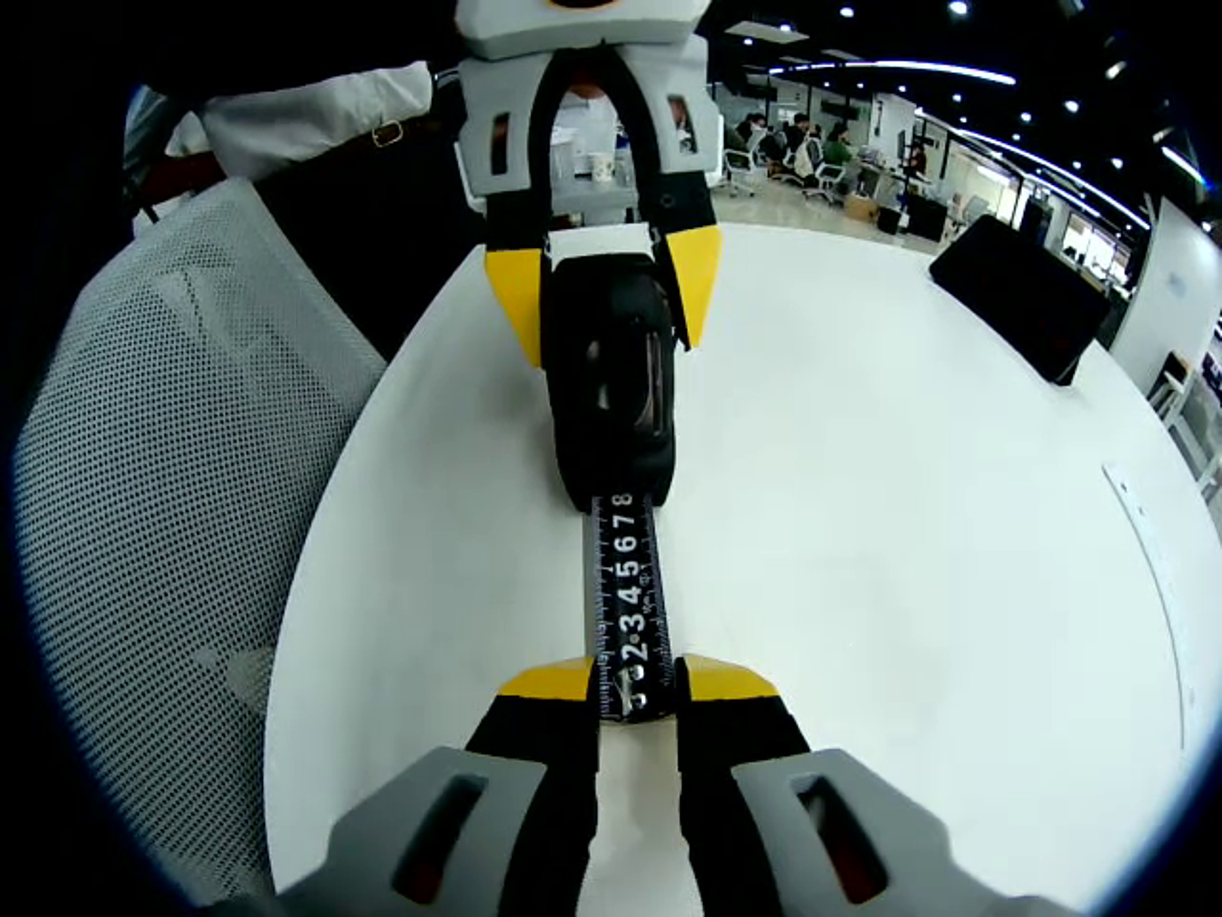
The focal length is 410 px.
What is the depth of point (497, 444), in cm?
19.3
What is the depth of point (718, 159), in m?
0.114
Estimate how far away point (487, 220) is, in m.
0.117
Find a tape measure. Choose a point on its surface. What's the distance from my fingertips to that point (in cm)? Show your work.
Where the fingertips would meet: at (638, 653), depth ~ 12.5 cm
Tape measure: at (634, 660), depth ~ 11.3 cm
Forward = object depth - fingertip depth = 11.3 - 12.5 = -1.2 cm
Right of the fingertips ~ -0.1 cm
Down from the fingertips ~ -0.4 cm
Distance = sqrt(forward**2 + right**2 + down**2) = sqrt((-1.2)**2 + (-0.1)**2 + (-0.4)**2) = 1.3 cm
